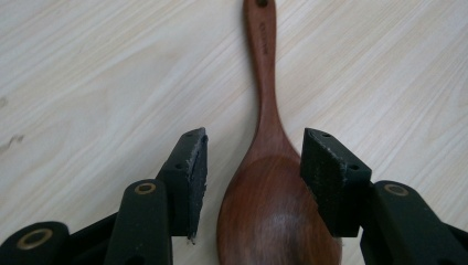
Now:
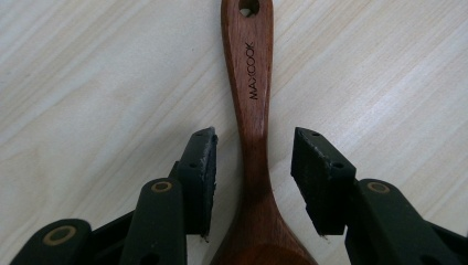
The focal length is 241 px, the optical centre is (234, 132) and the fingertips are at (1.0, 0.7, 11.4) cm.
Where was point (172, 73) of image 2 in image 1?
[208, 44]
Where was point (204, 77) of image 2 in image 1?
[230, 48]
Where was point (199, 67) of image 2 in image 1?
[226, 41]
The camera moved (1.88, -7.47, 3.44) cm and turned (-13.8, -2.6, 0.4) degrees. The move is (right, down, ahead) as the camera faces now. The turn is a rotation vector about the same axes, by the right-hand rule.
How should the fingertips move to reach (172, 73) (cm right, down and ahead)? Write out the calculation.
Match in image 1: (208, 44)
Lens distortion: small
Corrected for the turn = (208, 44) rotated by (13.8, 2.6, -0.4) degrees = (215, -29)
Disparity in y = -29 - 73 = -102 px
Pixels from centre = -29 - 132 = -161 px
Depth = (focal length * move down - pixels from centre * move ahead) / disparity = (241 * (-7.47) - (-161) * 3.44) / (-102) = (-1800.27 - (-553.84)) / (-102) = -1246.43 / (-102) = 12.2 cm
Right of the camera = (x - centre x) * depth / focal length = (172 - 234) * 12.2 / 241 = -3.1 cm
Down from the camera = (y - centre y) * depth / focal length = (73 - 132) * 12.2 / 241 = -3.0 cm
Offset = (right, down, depth) - fingertips = (-3.1, -3.0, 12.2) - (1.0, 0.7, 11.4) = (-4.1, -3.7, 0.8) cm
Between the fingers? no
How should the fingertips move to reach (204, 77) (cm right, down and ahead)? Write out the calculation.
Match in image 1: (230, 48)
Lens distortion: small
Corrected for the turn = (230, 48) rotated by (13.8, 2.6, -0.4) degrees = (240, -25)
Disparity in y = -25 - 77 = -102 px
Pixels from centre = -25 - 132 = -157 px
Depth = (focal length * move down - pixels from centre * move ahead) / disparity = (241 * (-7.47) - (-157) * 3.44) / (-102) = (-1800.27 - (-540.08)) / (-102) = -1260.19 / (-102) = 12.4 cm
Right of the camera = (x - centre x) * depth / focal length = (204 - 234) * 12.4 / 241 = -1.5 cm
Down from the camera = (y - centre y) * depth / focal length = (77 - 132) * 12.4 / 241 = -2.8 cm
Offset = (right, down, depth) - fingertips = (-1.5, -2.8, 12.4) - (1.0, 0.7, 11.4) = (-2.5, -3.5, 1.0) cm
Between the fingers? no
